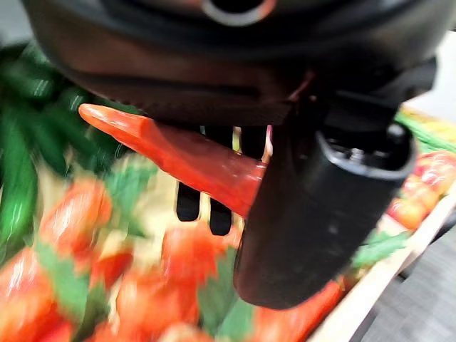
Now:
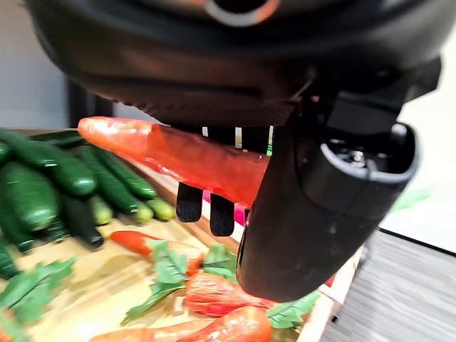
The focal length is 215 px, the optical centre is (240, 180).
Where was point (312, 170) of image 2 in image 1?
on the gripper
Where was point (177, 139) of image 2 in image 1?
moved
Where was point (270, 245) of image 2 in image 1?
on the gripper
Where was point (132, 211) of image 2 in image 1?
hidden
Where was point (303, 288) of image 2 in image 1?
on the gripper
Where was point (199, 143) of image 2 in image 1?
moved
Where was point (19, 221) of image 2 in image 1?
hidden
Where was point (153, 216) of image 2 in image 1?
hidden
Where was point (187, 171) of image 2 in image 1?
moved
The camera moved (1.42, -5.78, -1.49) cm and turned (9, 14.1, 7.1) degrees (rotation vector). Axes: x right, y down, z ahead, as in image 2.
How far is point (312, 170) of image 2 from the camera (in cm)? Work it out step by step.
Match in image 1: it moves with the camera, so can't triangulate
Estimated depth ~ 5.1 cm
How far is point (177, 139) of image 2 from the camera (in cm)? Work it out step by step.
Match in image 1: it moved, so can't triangulate
Estimated depth ~ 9.8 cm
